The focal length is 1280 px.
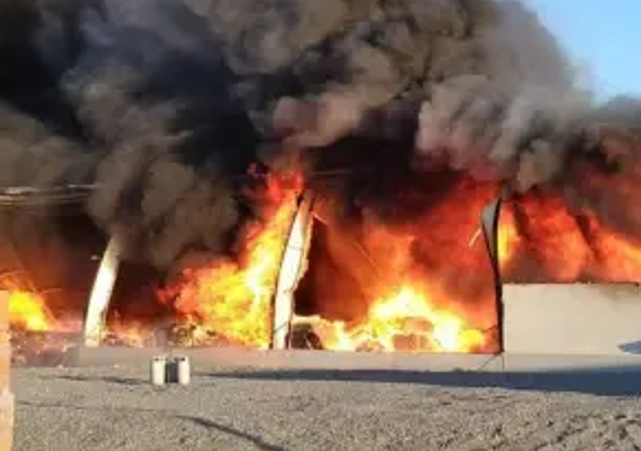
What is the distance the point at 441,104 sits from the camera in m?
31.0

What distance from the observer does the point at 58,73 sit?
36957 millimetres

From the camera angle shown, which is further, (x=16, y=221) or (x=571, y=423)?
(x=16, y=221)

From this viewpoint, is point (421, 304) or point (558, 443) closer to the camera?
point (558, 443)

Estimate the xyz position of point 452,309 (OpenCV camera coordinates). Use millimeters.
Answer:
(3423, 2163, 33107)

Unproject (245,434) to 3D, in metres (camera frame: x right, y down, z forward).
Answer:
(-0.88, 2.47, 15.22)

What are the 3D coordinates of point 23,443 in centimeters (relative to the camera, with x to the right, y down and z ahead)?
(-350, 256, 1519)

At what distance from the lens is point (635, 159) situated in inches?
1207

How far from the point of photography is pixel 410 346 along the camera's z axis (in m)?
32.1

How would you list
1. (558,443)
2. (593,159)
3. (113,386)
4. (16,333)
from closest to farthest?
1. (558,443)
2. (113,386)
3. (593,159)
4. (16,333)

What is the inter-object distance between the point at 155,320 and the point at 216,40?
26.6ft

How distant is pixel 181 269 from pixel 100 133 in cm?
439

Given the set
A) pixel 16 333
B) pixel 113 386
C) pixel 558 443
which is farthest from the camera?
pixel 16 333

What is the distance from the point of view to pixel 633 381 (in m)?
22.7

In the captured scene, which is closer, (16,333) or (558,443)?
(558,443)

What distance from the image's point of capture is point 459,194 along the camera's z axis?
3357 cm

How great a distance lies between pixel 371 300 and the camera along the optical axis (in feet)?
115

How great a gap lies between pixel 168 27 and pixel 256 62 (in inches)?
117

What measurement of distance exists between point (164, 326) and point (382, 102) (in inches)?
345

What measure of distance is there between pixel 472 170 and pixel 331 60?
4593 mm

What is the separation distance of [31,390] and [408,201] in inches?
606

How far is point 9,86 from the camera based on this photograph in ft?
130

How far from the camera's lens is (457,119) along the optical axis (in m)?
30.8
